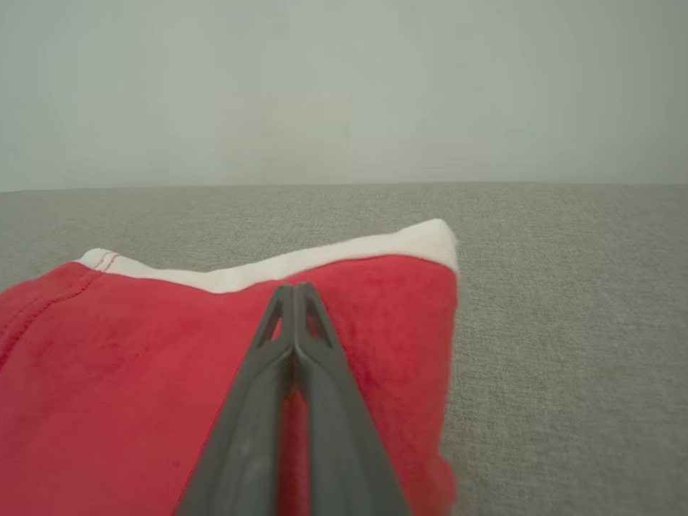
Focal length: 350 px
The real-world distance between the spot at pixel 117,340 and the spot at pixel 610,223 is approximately 28.0 cm.
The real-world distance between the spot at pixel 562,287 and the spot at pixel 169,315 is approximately 18.7 cm.
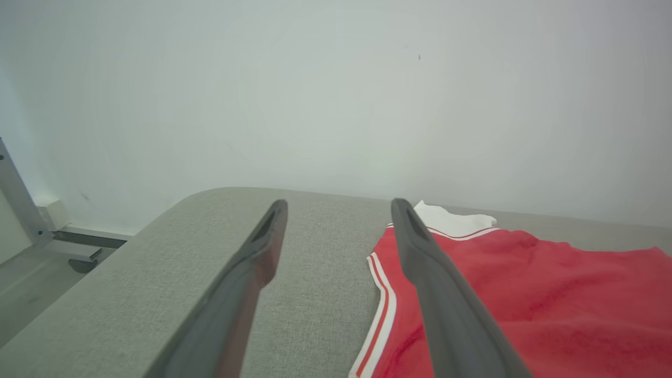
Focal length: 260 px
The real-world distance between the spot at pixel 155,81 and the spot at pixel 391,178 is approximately 58.6 cm.
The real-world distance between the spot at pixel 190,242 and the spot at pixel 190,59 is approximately 43.5 cm.
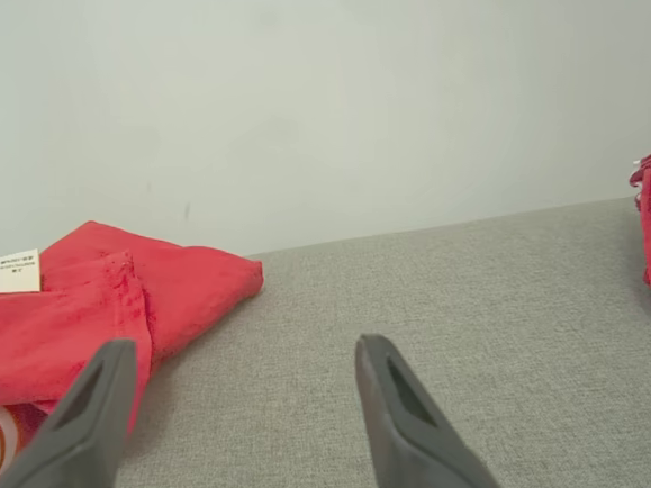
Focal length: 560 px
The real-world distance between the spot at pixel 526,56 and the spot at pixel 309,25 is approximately 20.6 cm.
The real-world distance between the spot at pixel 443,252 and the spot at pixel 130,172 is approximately 35.4 cm.
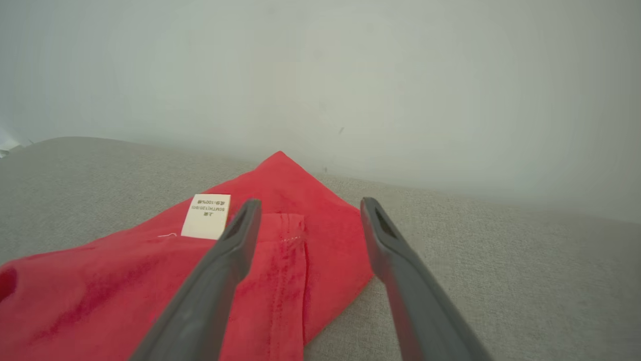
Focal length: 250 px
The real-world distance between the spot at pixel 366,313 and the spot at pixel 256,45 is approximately 40.9 cm.
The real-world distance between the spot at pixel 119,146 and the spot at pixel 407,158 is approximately 49.1 cm.
